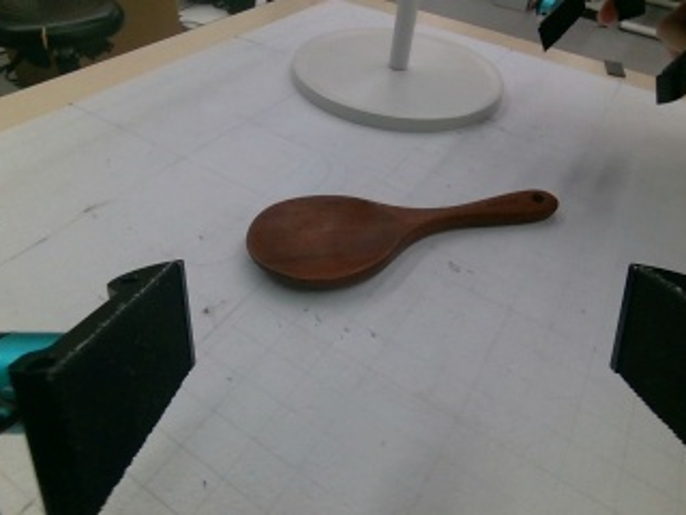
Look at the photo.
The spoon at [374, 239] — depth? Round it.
28 centimeters
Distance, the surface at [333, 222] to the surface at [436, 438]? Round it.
14 centimeters
